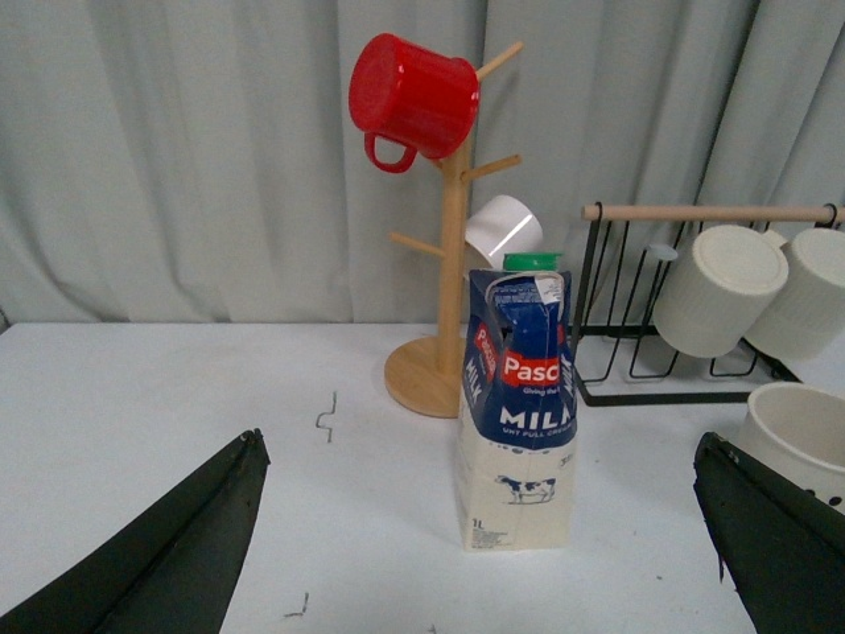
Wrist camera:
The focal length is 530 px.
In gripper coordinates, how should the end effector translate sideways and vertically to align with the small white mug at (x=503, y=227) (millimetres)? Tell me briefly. The gripper should go 64 millimetres right and 91 millimetres down.
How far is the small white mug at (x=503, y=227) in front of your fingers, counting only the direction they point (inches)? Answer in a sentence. In the pointing direction, the distance still to close between the jaws and the small white mug at (x=503, y=227) is 14.7 inches.
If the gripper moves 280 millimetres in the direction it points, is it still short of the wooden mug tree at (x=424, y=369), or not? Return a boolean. true
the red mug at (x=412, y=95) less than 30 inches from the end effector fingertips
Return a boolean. true
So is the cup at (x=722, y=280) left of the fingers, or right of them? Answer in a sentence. Relative to the gripper, the cup at (x=722, y=280) is on the right.
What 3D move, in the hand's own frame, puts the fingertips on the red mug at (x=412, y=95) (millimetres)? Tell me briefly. Go 15 millimetres left, 27 millimetres up and 295 millimetres forward.
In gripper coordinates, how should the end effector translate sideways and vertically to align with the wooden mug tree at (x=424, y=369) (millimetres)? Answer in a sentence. It's 7 millimetres left and 235 millimetres down in the gripper's frame.
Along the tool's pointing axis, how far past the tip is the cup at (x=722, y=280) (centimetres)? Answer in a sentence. Looking down the gripper's axis, the fingertips are behind the cup at (x=722, y=280) by 29.9 centimetres.
